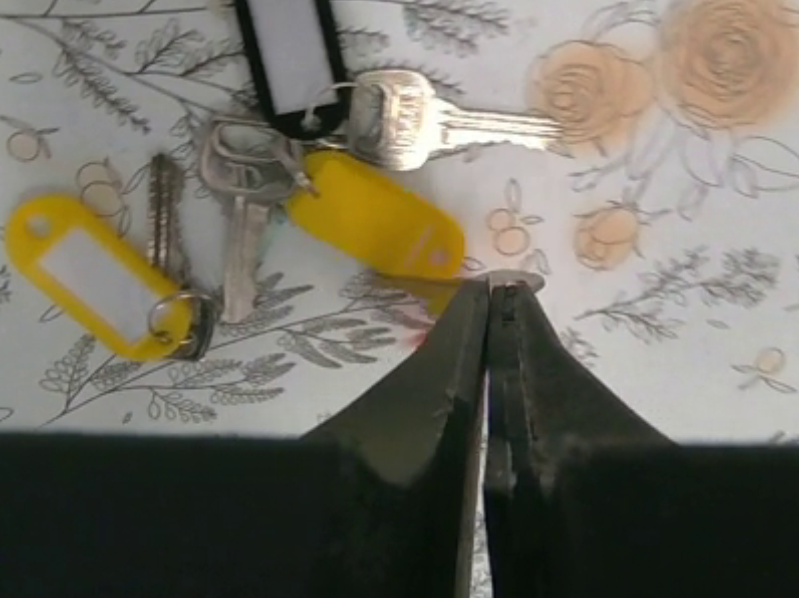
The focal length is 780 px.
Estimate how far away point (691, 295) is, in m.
0.219
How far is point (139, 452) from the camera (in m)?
0.033
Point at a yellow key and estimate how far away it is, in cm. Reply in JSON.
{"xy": [61, 243], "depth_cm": 18.3}
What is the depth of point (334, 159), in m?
0.188
